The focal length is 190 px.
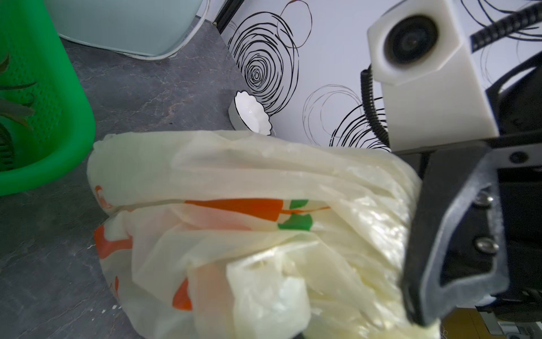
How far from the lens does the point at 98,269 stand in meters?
0.219

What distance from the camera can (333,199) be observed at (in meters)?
0.069

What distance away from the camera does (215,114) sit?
47.6 centimetres

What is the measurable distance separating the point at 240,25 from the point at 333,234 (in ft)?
2.626

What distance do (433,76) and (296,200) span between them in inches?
3.79

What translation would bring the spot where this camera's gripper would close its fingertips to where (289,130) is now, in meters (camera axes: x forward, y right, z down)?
(0.598, 0.073, -0.191)

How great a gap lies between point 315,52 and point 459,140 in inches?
22.93

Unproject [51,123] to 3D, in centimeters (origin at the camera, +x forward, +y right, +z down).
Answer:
(18.7, -21.6, -4.5)

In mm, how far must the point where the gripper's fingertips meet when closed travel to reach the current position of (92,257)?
244

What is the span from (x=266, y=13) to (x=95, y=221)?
0.701m

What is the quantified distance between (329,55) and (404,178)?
1.986 ft

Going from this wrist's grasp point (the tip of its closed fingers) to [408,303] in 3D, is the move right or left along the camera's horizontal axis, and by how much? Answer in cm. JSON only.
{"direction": "right", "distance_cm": 4.4}

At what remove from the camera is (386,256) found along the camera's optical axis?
0.063 m

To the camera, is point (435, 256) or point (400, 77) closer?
point (435, 256)

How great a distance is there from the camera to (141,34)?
32.6cm

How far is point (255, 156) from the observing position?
0.273 feet

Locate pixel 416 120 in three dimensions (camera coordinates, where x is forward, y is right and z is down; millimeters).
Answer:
(114, 89, -29)

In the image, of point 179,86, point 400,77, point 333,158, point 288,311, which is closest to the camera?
point 288,311

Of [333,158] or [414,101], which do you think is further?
[414,101]

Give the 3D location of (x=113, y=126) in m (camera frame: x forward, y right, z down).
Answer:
(0.290, -0.240, -0.064)

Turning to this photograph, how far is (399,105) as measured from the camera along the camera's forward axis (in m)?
0.115

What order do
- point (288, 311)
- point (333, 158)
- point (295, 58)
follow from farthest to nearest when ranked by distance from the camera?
point (295, 58)
point (333, 158)
point (288, 311)

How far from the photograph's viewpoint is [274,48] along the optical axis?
641mm

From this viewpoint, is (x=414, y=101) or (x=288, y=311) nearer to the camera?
(x=288, y=311)

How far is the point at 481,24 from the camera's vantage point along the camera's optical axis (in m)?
0.420

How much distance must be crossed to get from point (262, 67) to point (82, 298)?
69.4 cm

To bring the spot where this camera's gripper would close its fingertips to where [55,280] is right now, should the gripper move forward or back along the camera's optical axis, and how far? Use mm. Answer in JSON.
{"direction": "forward", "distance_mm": 98}
